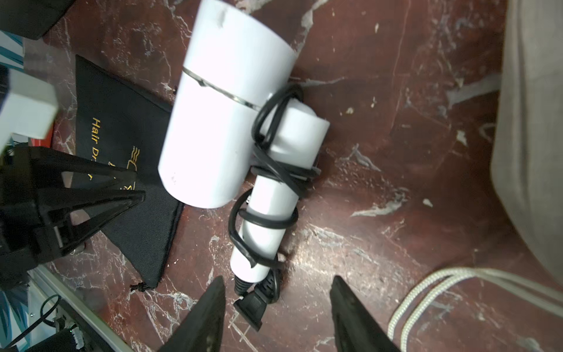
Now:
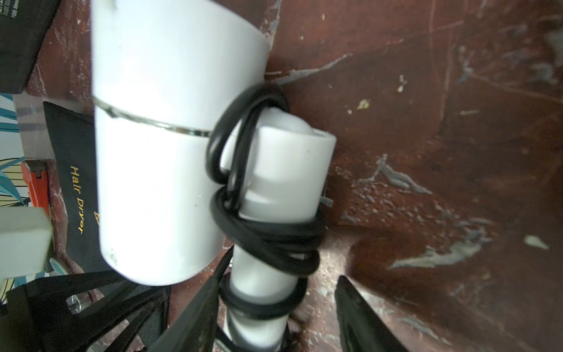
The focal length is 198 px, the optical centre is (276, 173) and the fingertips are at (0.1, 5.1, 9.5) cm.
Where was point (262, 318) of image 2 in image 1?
[270, 227]
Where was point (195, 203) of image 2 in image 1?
[236, 150]
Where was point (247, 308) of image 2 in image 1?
[260, 220]
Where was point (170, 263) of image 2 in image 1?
[210, 188]
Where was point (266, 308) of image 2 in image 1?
[273, 222]
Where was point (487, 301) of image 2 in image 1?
[400, 236]
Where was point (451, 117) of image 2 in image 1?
[397, 127]
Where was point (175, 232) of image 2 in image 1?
[222, 169]
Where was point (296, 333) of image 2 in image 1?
[281, 262]
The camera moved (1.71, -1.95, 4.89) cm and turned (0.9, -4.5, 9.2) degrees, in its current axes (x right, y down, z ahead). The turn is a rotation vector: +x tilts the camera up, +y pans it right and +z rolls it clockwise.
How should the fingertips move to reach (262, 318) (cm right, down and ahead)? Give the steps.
Match in image 1: (270, 227)
Lens distortion: small
With the camera's turn undone = (270, 227) rotated by (-0.9, 4.5, -9.2) degrees = (295, 229)
Parallax in y = 229 - 318 = -89 px
Pixels from centre = 229 - 173 = 56 px
Depth = (focal length * move down - pixels from centre * move ahead) / parallax = (198 * (-1.95) - 56 * 4.89) / (-89) = (-386.1 - 273.84) / (-89) = -659.94 / (-89) = 7.4 cm
Right of the camera: about -0.5 cm
Down from the camera: about 5.1 cm
Offset = (right, down, depth) - fingertips = (-0.5, 5.1, 7.4) - (0.1, 5.1, 9.5) = (-0.6, 0.0, -2.1) cm
Between the fingers? yes
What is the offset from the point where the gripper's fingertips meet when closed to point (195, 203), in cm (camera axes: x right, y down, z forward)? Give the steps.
Match in image 1: (236, 150)
Lens distortion: small
With the camera's turn undone = (236, 150) rotated by (-0.9, 4.5, -9.2) degrees = (249, 159)
Parallax in x = 249 - 195 = 54 px
Pixels from centre = 249 - 276 = -27 px
Depth = (focal length * move right - pixels from centre * move ahead) / parallax = (198 * 1.71 - (-27) * 4.89) / 54 = (338.58 - (-132.03)) / 54 = 470.61 / 54 = 8.7 cm
Right of the camera = (x - centre x) * depth / focal length = (195 - 276) * 8.7 / 198 = -3.6 cm
Down from the camera = (y - centre y) * depth / focal length = (203 - 173) * 8.7 / 198 = 1.3 cm
Offset = (right, down, depth) - fingertips = (-3.6, 1.3, 8.7) - (0.1, 5.1, 9.5) = (-3.7, -3.8, -0.8) cm
Between the fingers? no
